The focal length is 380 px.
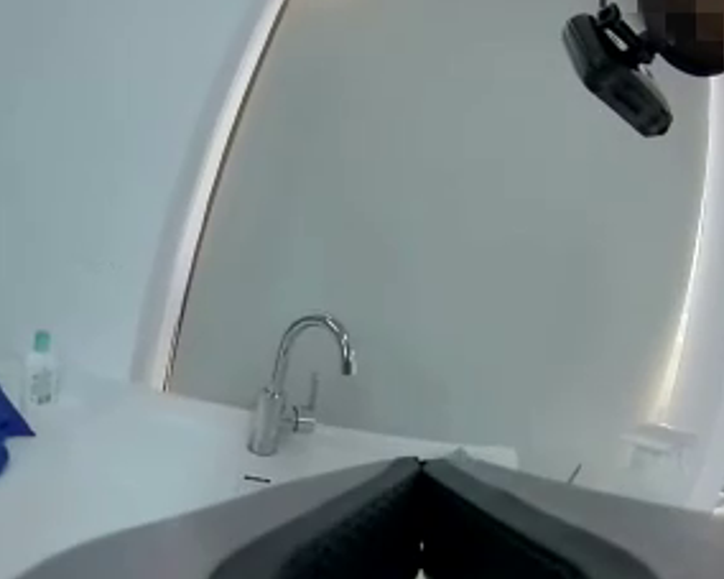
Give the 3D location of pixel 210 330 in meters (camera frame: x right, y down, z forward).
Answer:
(-0.362, 0.098, 0.901)

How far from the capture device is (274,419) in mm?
646

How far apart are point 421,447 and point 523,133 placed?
3.054 feet

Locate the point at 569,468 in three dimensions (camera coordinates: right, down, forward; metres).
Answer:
(0.689, 0.627, 1.126)

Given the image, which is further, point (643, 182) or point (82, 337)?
point (643, 182)

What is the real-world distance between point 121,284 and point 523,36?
1.322 meters

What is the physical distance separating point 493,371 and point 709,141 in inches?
59.39

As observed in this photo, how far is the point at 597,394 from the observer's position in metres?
1.135

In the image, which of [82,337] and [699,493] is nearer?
[82,337]

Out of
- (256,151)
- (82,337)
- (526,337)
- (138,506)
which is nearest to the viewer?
(138,506)

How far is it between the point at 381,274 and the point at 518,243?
1.402 feet

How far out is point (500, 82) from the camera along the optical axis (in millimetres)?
1019

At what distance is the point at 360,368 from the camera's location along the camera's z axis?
971 mm

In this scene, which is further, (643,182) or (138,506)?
(643,182)

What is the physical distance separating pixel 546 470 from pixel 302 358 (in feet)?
2.872

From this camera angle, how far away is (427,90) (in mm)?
978

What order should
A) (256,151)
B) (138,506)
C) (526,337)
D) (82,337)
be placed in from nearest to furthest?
(138,506) < (82,337) < (256,151) < (526,337)

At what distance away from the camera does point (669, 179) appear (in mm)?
1173

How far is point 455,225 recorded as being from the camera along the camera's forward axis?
1006 mm

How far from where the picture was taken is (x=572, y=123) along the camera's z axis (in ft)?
3.517

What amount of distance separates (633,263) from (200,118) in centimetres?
138.3

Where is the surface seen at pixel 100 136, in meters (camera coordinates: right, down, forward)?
(-0.523, -0.289, 0.664)

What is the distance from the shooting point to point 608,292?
1124 mm
